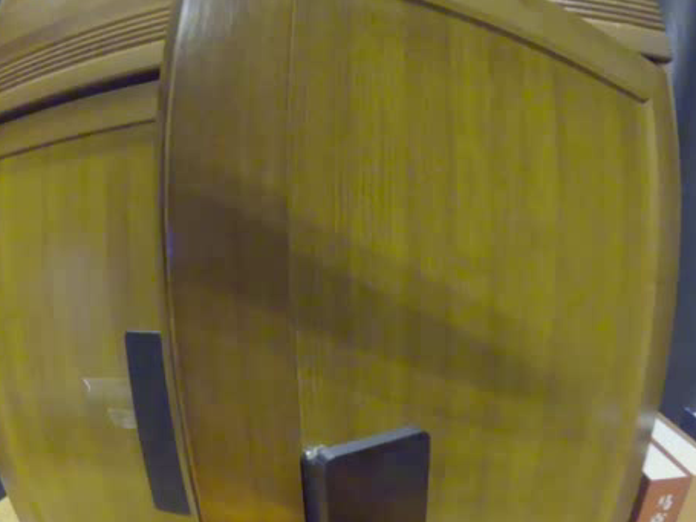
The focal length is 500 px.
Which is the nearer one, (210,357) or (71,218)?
(210,357)

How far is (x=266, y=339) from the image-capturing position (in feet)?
0.43

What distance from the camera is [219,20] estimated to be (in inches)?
4.74

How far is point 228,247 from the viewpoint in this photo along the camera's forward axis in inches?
4.99

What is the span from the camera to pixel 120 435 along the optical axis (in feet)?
1.01

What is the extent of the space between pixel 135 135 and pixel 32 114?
11.5 cm

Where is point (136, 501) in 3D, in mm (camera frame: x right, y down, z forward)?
(-170, 202, 312)

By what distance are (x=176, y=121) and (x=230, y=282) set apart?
0.166 feet

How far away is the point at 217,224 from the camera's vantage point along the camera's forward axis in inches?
4.91

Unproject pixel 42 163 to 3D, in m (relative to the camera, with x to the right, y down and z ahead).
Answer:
(-0.225, -0.095, 0.309)

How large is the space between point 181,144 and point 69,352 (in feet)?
0.88

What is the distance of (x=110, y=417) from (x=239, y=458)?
0.778 feet

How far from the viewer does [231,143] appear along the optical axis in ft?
0.41

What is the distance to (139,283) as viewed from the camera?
0.29 metres

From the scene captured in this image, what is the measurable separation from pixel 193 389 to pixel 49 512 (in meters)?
0.38

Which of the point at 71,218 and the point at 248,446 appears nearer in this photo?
the point at 248,446

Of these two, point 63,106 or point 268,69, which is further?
point 63,106

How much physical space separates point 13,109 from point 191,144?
1.036 ft

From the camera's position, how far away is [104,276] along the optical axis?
30.1cm

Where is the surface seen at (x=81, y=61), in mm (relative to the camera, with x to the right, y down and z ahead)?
(-195, -179, 300)

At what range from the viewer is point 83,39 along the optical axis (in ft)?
0.99
